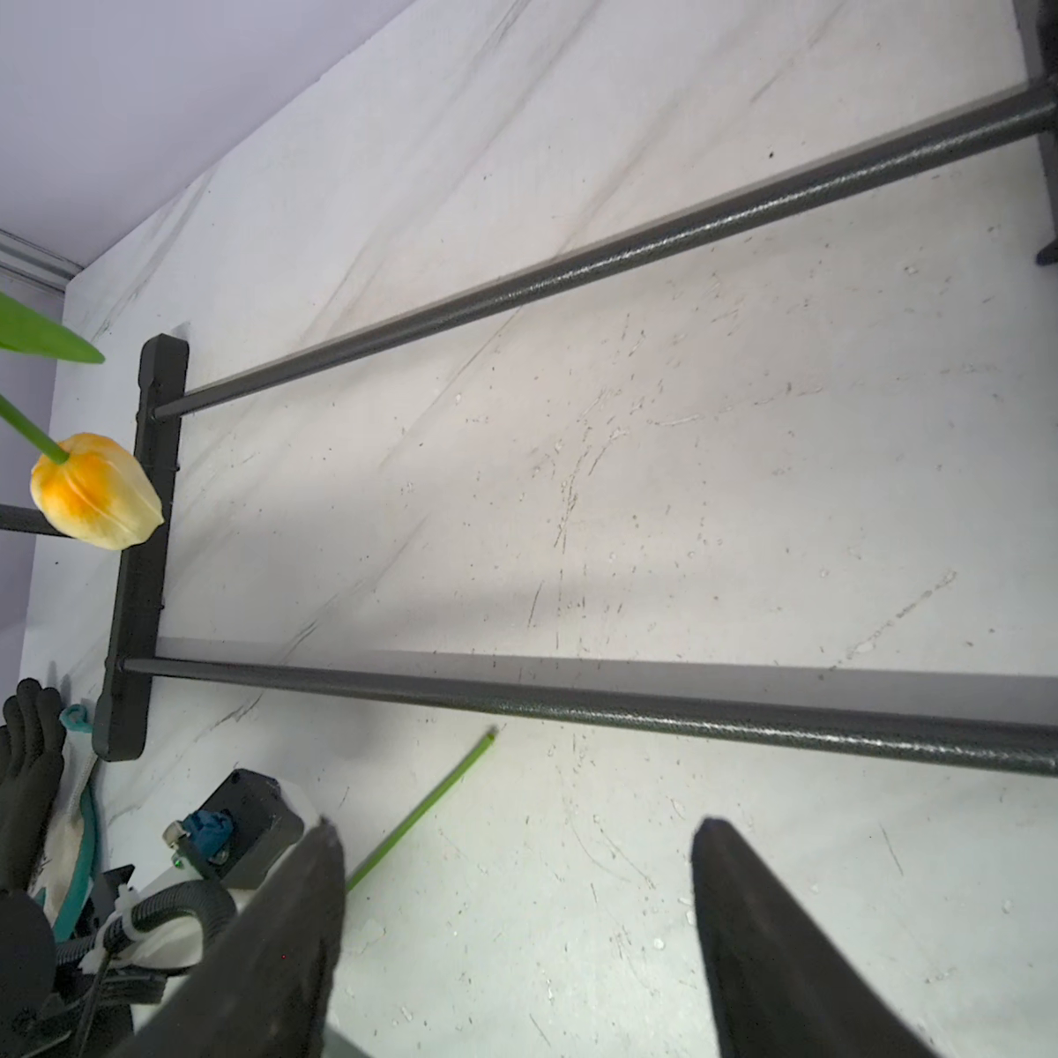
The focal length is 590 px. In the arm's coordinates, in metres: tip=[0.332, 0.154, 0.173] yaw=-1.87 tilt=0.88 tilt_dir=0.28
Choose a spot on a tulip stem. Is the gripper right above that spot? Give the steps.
Tulip stem: pixel (55, 453)
Spot straight below the gripper: (750, 751)
Error right in the picture: about -0.188 m
Error up in the picture: about 0.096 m
Picture right, in the arm's axes = (cos(yaw), sin(yaw)) = (cos(-1.87), sin(-1.87)) = (-0.295, -0.956)
Picture up, in the arm's axes = (-sin(yaw), cos(yaw)) = (0.956, -0.295)
Move = error right * picture right + error up * picture up = -0.188 * (-0.295, -0.956) + 0.096 * (0.956, -0.295) = (0.147, 0.151) m
Goal = tip + move = (0.332, 0.154) + (0.147, 0.151) = (0.479, 0.305) m
Length of the move = sqrt(0.147^2 + 0.151^2) = 0.211 m
Lined up (within 0.02 m)? 0.211 >= 0.02, so no
